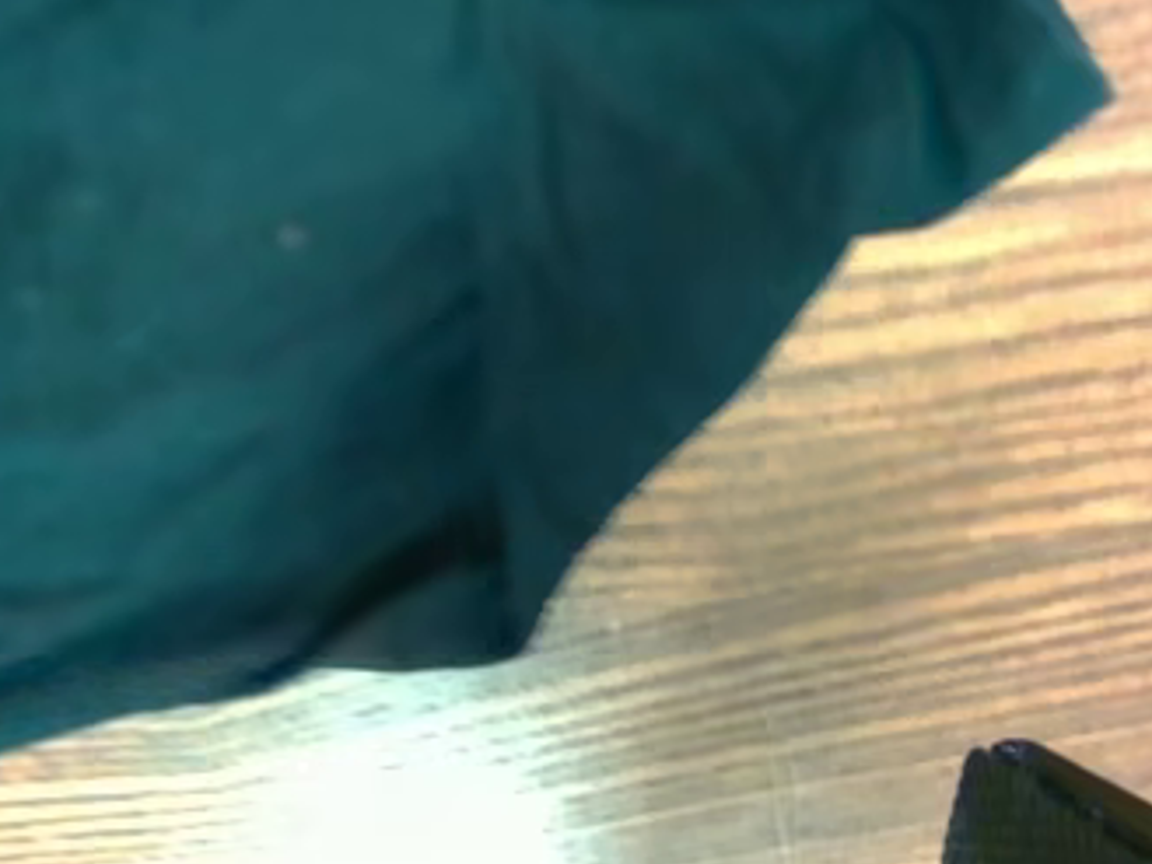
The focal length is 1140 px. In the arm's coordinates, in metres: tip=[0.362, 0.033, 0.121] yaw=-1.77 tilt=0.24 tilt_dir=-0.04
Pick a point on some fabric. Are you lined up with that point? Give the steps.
Fabric: pixel (85, 194)
Spot straight below the gripper: (450, 435)
Gap right in the picture: about -0.071 m
Gap up in the picture: about 0.047 m
Picture right, in the arm's axes = (cos(yaw), sin(yaw)) = (cos(-1.77), sin(-1.77)) = (-0.198, -0.980)
Picture up, in the arm's axes = (-sin(yaw), cos(yaw)) = (0.980, -0.198)
Move = gap right * picture right + gap up * picture up = -0.071 * (-0.198, -0.980) + 0.047 * (0.980, -0.198) = (0.060, 0.060) m
Target = tip + move = (0.362, 0.033) + (0.060, 0.060) = (0.422, 0.093) m
Length of the move = sqrt(0.060^2 + 0.060^2) = 0.085 m
Lined up (within 0.02 m)? 0.085 >= 0.02, so no
